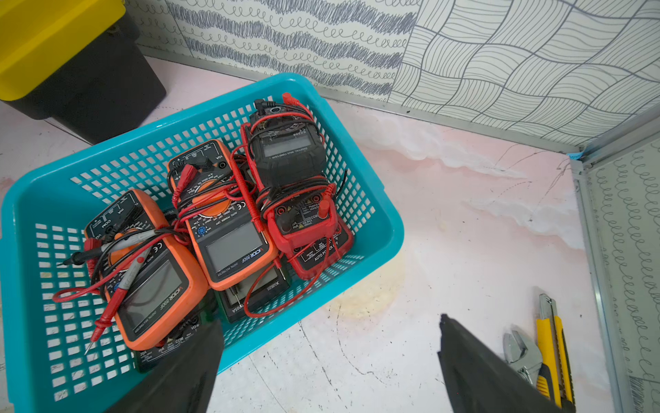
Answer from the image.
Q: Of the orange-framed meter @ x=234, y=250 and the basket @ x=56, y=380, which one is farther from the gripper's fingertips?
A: The basket.
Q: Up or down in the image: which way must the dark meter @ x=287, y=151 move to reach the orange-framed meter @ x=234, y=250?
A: Down.
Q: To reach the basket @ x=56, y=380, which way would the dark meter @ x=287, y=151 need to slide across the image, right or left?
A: Left.
